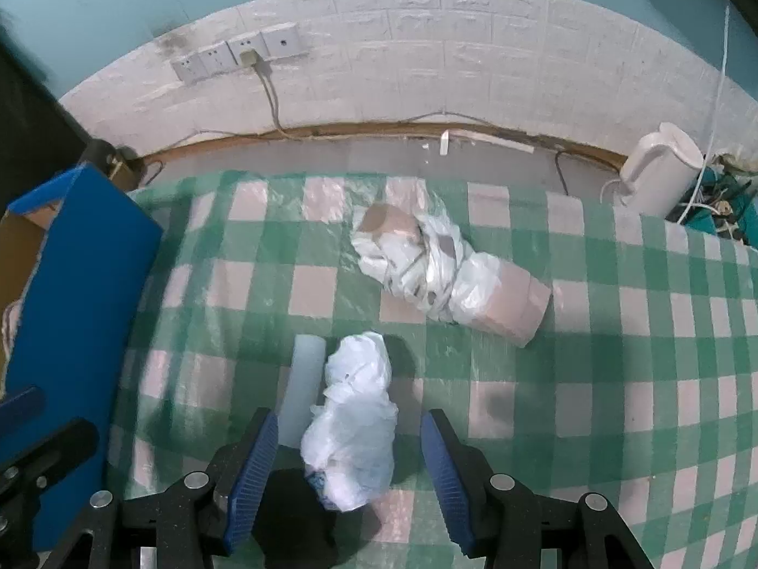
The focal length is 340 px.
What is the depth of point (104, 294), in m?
0.219
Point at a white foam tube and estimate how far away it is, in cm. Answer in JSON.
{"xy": [309, 350], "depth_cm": 20.2}
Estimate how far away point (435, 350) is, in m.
0.206
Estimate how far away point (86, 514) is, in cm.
5.4
